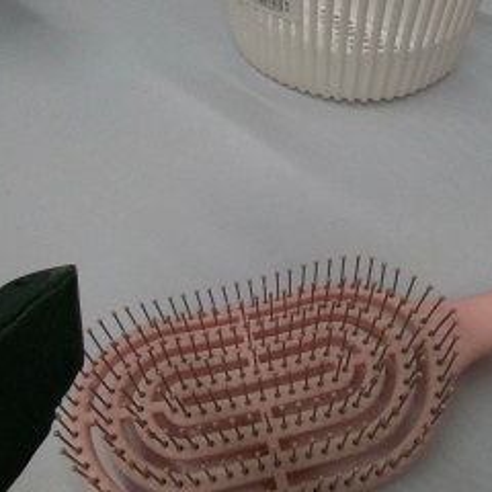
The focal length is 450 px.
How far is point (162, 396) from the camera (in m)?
0.149
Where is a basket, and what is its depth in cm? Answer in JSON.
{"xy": [353, 48], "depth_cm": 22.2}
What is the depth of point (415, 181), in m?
0.213
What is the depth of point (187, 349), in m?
0.158
